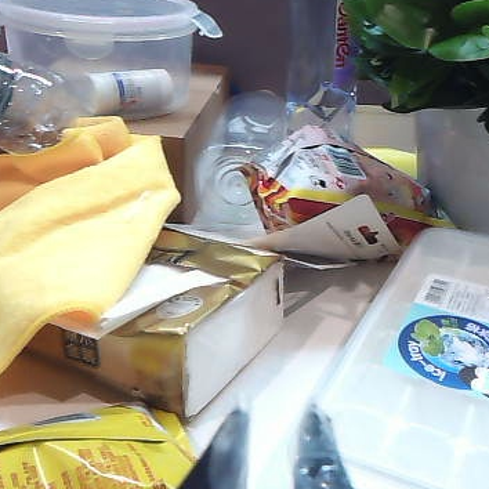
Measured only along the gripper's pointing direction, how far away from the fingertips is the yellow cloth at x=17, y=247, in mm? It's 236 millimetres.
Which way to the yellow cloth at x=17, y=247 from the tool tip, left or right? Left, no doubt.
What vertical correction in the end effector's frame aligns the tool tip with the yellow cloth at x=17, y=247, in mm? The gripper should go 153 millimetres down.
